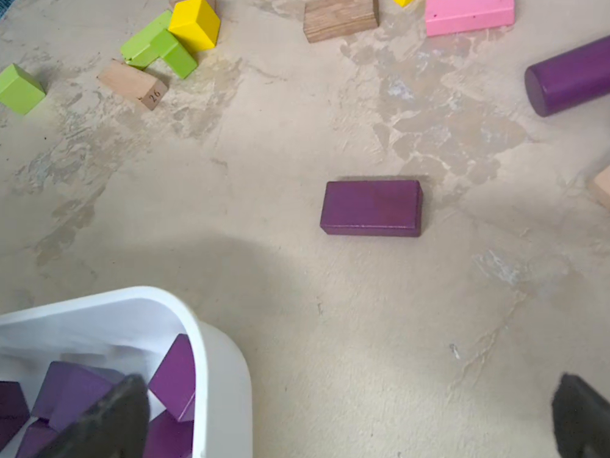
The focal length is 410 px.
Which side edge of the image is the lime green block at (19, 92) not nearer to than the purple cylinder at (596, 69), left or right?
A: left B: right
B

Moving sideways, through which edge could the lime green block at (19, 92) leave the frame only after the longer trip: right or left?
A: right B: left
A

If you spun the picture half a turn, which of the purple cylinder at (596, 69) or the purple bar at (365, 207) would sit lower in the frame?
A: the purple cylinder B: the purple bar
A

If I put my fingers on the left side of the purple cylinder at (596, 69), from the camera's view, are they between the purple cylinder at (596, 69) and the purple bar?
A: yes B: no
A

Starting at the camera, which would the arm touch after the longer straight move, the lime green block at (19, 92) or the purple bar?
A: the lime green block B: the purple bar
A

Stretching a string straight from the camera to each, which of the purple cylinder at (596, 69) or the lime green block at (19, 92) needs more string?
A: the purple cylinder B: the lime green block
B

